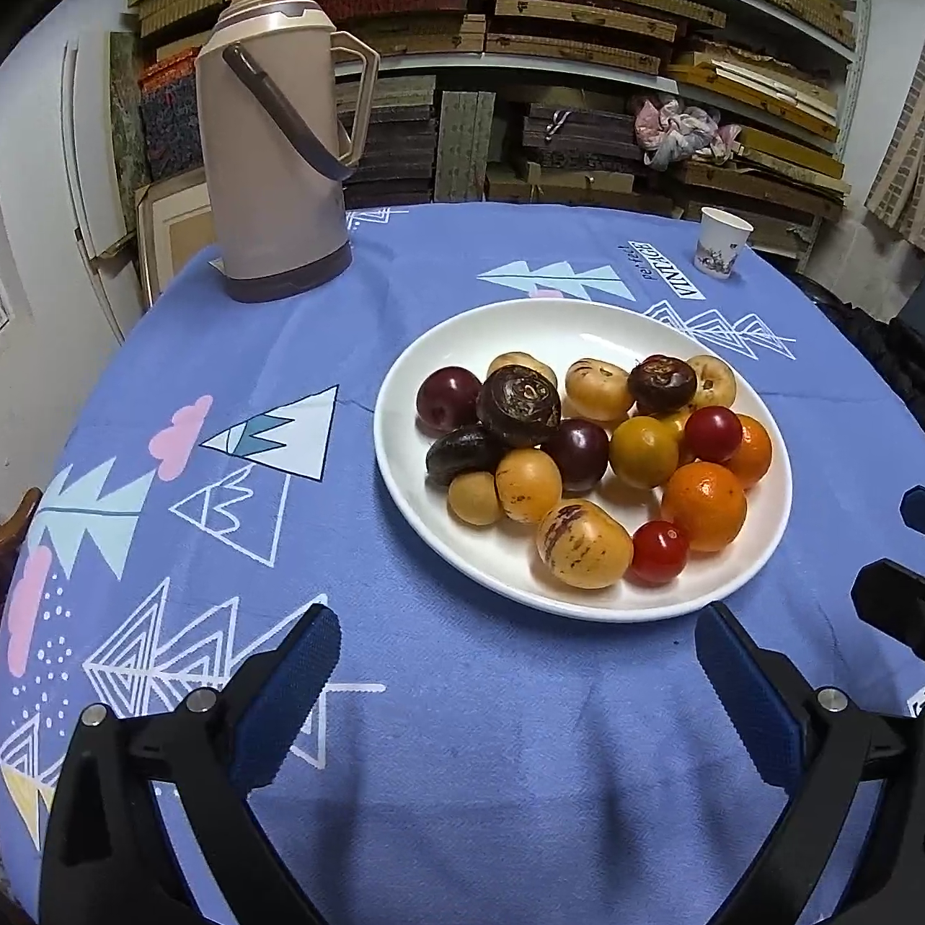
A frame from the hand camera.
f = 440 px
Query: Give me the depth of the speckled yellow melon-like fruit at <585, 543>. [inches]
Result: 7.3 in
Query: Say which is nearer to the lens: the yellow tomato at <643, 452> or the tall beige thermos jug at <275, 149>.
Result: the yellow tomato
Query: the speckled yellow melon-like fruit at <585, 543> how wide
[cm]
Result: 4.4 cm
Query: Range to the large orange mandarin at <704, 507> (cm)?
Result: 20.6 cm
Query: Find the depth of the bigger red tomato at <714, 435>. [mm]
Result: 216 mm
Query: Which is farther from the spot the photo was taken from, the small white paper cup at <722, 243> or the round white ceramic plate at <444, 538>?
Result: the small white paper cup
